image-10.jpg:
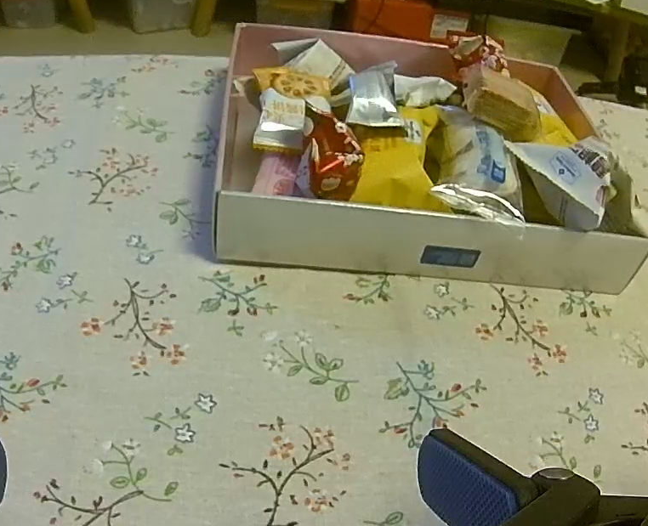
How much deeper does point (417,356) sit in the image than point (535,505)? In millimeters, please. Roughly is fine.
223
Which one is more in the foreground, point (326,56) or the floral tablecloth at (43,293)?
floral tablecloth at (43,293)
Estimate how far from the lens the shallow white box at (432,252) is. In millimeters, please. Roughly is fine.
334
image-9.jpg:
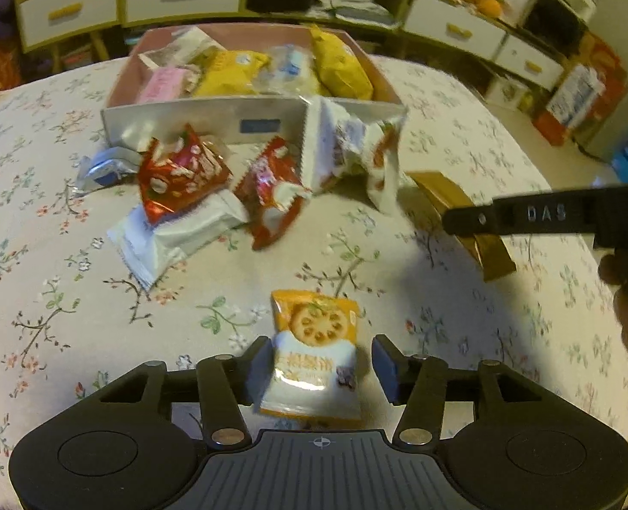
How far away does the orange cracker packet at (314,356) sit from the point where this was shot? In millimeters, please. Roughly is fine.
146
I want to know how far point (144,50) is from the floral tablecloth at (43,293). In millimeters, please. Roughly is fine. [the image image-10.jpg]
915
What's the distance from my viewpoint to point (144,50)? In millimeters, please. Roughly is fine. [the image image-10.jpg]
1105
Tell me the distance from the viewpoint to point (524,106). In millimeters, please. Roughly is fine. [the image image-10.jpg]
362
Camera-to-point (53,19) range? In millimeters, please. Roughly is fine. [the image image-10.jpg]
1118
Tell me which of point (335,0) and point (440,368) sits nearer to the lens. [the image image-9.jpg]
point (440,368)
